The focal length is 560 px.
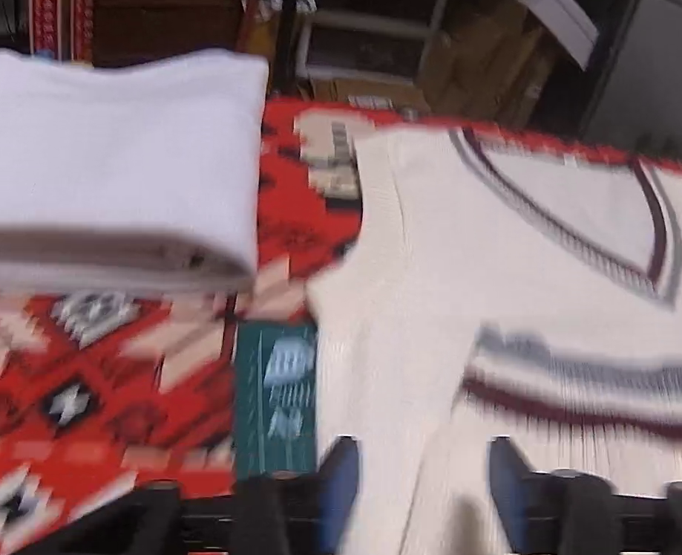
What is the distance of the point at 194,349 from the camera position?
9.03 inches

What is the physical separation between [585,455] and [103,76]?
395mm

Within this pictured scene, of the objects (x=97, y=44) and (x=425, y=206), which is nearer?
(x=425, y=206)

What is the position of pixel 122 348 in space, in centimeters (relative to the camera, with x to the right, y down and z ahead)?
(-9.4, 2.8, 22.4)

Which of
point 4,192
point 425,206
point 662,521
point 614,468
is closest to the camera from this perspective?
point 662,521

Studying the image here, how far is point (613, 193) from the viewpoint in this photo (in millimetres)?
402

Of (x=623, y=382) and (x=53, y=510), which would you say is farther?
(x=623, y=382)

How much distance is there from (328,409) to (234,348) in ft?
0.17

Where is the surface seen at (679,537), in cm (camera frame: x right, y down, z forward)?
(5.3, 4.1, 6.9)

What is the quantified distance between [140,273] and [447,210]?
181mm

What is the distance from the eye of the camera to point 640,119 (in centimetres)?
151.5

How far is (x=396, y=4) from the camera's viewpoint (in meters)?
1.67

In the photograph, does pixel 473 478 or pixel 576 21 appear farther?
pixel 576 21

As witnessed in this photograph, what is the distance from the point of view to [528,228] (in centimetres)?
33.6

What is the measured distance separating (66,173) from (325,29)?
1654mm

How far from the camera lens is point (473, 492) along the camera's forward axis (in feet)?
0.58

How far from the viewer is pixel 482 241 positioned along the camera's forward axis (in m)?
0.31

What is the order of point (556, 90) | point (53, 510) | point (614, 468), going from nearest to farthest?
point (53, 510) → point (614, 468) → point (556, 90)

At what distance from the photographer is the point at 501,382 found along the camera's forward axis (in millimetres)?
226

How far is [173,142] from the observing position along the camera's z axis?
290 mm

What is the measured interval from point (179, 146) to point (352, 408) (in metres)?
0.17

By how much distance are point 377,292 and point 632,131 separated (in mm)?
1636

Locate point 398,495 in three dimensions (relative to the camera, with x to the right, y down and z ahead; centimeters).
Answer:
(1.8, 7.3, 17.5)
